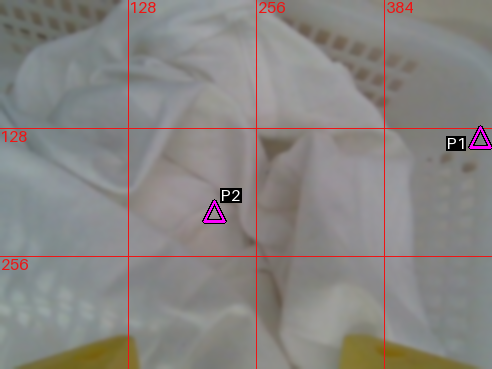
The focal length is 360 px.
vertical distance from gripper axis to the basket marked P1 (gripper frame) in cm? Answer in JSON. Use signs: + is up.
{"up_cm": 3.0}
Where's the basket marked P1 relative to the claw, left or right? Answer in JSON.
{"answer": "right"}
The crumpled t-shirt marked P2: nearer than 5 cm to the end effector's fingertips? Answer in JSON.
{"answer": false}
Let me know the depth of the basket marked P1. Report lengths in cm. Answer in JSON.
{"answer_cm": 18.4}
